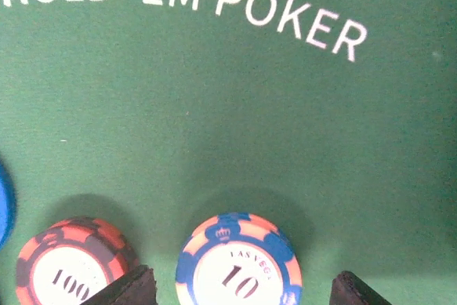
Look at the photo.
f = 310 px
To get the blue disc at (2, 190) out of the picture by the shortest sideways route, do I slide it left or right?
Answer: Left.
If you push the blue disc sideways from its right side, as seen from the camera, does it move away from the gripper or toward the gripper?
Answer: Away from the gripper.
